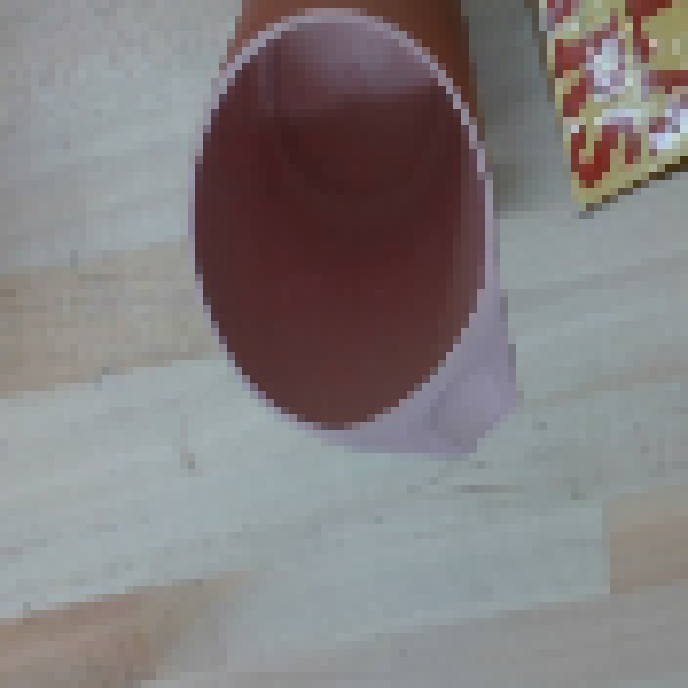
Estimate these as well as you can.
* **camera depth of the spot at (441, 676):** 37.8cm
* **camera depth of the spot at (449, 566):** 36.1cm
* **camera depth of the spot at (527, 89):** 30.0cm
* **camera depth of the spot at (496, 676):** 37.7cm
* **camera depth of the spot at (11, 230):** 32.8cm
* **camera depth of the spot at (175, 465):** 35.3cm
